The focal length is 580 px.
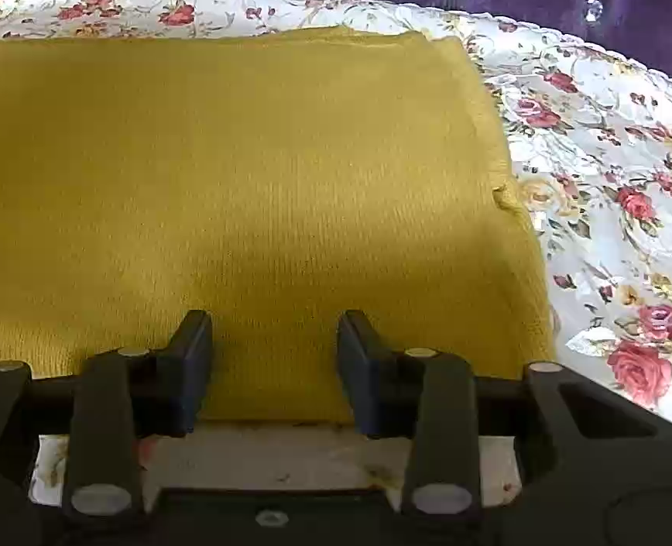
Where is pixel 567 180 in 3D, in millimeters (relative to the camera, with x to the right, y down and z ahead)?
(98, -36, 226)

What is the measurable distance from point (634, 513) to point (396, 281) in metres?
0.12

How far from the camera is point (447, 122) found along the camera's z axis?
0.23 meters

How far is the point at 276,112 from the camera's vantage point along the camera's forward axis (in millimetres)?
239

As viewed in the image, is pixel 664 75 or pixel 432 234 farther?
pixel 664 75

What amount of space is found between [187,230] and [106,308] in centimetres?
4.1

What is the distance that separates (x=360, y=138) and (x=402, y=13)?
0.16 meters

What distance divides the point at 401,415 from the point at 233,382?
2.24 inches

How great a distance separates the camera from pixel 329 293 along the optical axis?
16.6 cm

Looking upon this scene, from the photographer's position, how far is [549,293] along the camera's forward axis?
0.17 m

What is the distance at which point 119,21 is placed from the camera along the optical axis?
34.9 cm

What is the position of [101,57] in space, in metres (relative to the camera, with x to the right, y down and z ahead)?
(-0.125, -0.114, 0.274)

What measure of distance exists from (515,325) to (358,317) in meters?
0.05

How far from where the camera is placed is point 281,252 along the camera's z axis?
7.00 inches

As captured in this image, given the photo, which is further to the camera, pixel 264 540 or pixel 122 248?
pixel 122 248

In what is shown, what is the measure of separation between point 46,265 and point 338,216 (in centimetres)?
9.7

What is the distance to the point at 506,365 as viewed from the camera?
13.5 cm

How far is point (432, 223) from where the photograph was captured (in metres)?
0.19

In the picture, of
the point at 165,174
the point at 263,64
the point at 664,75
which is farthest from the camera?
the point at 664,75

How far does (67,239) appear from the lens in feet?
0.57

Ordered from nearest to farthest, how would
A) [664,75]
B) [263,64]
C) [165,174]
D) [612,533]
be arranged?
[612,533]
[165,174]
[263,64]
[664,75]

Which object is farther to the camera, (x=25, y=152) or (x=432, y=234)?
(x=25, y=152)

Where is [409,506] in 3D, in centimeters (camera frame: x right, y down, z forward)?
(0.8, 2.6, 6.0)
